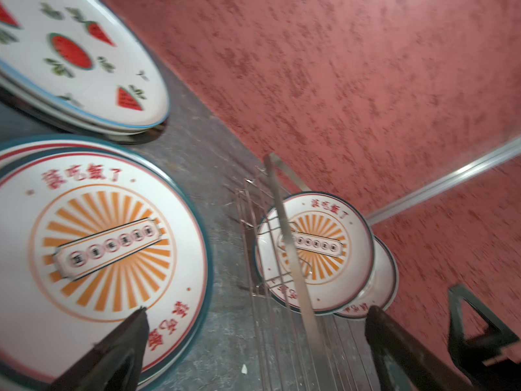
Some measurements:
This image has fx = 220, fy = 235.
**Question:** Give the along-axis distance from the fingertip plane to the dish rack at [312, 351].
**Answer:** 5.4 cm

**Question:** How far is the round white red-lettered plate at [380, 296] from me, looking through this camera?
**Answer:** 41.4 cm

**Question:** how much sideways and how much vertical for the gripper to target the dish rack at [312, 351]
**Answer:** right 5.1 cm, down 11.5 cm

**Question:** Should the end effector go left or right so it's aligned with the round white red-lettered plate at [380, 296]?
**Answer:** right

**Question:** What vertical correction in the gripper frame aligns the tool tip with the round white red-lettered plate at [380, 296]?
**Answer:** down 25.9 cm

